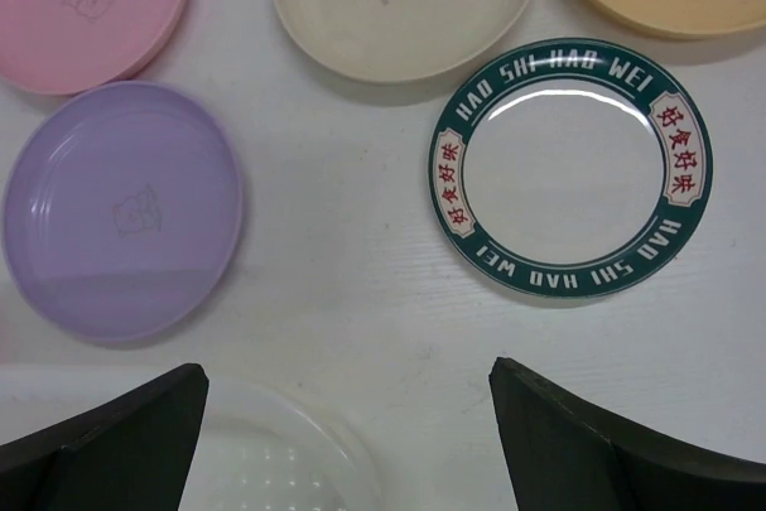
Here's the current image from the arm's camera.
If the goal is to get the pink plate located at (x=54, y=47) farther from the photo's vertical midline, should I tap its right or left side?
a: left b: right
b
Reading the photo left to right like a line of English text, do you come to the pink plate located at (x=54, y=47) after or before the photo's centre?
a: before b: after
a
